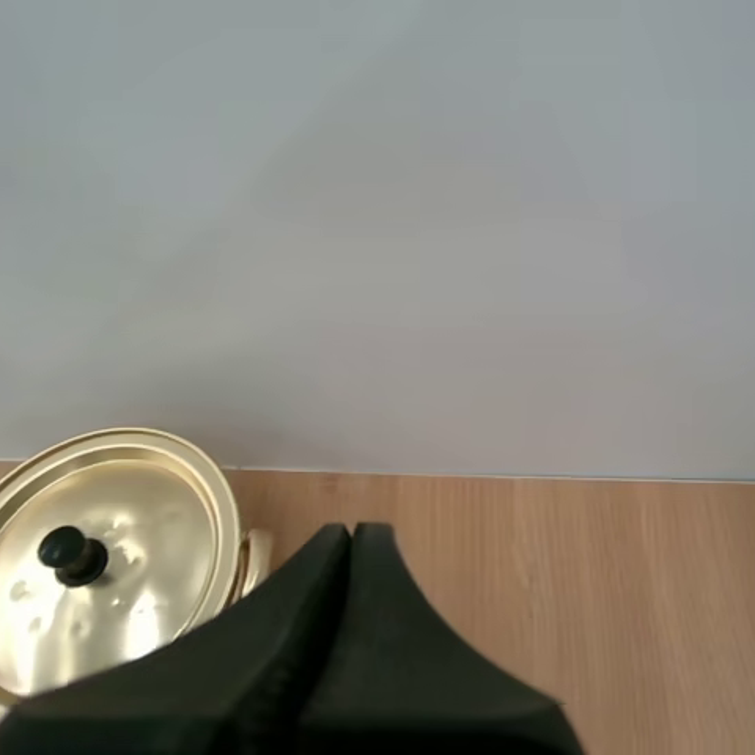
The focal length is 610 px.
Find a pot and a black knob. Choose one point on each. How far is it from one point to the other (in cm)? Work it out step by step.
Pot: pixel (110, 546), depth: about 34.0 cm
Black knob: pixel (79, 559), depth: about 31.2 cm
Gap in the image plane: about 0.2 cm
Depth gap = 34.0 - 31.2 = 2.8 cm
Straight-line distance = sqrt(gap in the image plane^2 + depth gap^2) = sqrt(0.2^2 + 2.8^2) = 2.8 cm
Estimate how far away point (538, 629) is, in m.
0.366
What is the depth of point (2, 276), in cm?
32.0
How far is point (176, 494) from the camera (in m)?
0.359
